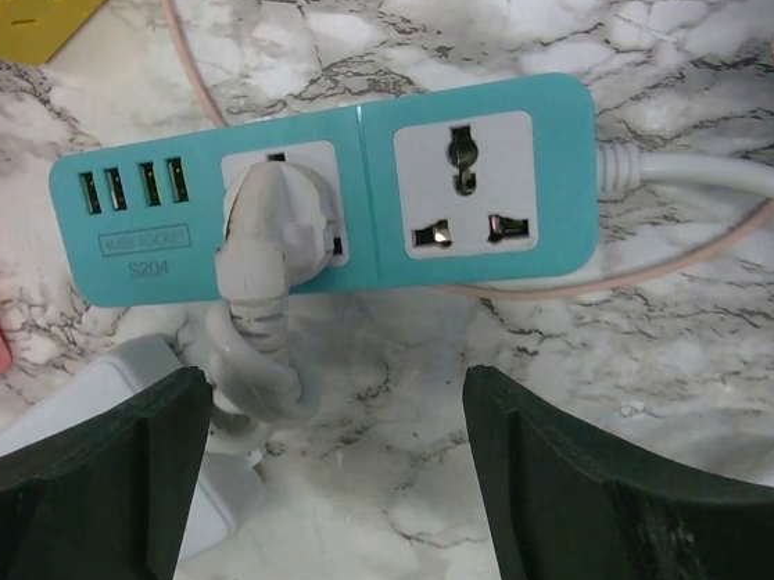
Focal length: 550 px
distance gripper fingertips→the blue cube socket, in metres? about 0.08 m
